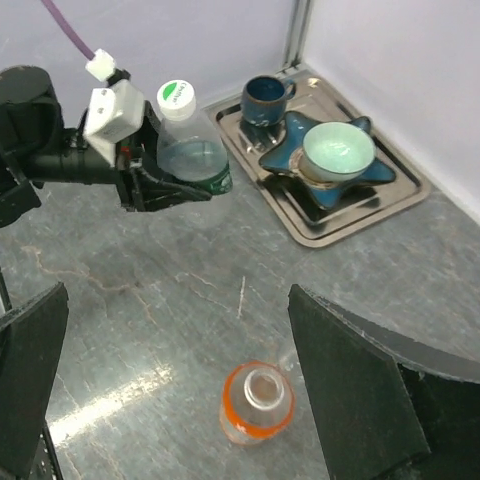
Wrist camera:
With +z pointing forward from the camera, does the dark blue cup have the greater z coordinate compared with the white Cestbon cap located at (177, 99)?
Yes.
If this image were projected onto a thin translucent screen, which side of the white Cestbon cap located at (177, 99) would the dark blue cup seem to be on, left or right, to someone standing beside the projector?
Right.
When rendering a z-buffer whose values increase with distance from the camera, which has the larger value, the dark blue cup or the bottle located at (190, 149)?
The dark blue cup.
To describe the dark blue cup compared to the white Cestbon cap located at (177, 99) in real life, which word is inaccurate, smaller or bigger?
Smaller.
Suppose the picture is reflected across a vertical line. Would the dark blue cup then sit to the left or right of the bottle located at (190, 149)?
Left.
Which would take more copies to span the length of a table: the dark blue cup or the white Cestbon cap located at (177, 99)?
The white Cestbon cap.
